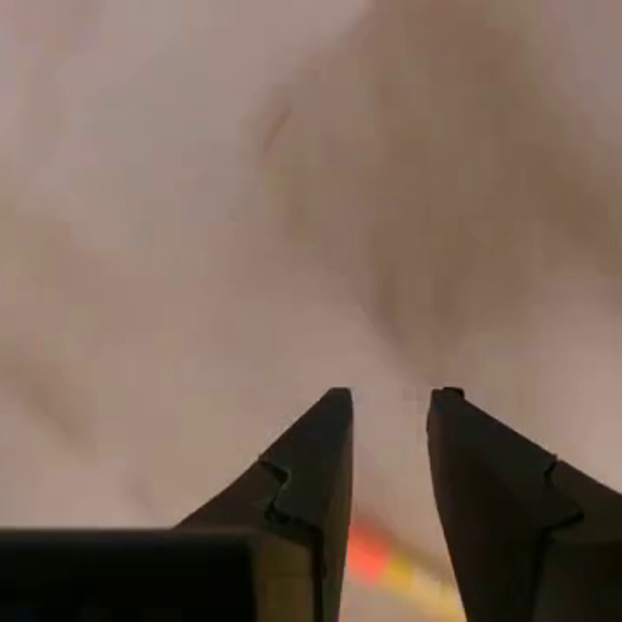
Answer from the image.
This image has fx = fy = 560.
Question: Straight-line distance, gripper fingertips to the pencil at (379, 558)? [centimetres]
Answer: 6.7

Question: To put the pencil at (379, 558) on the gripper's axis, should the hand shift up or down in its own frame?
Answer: down

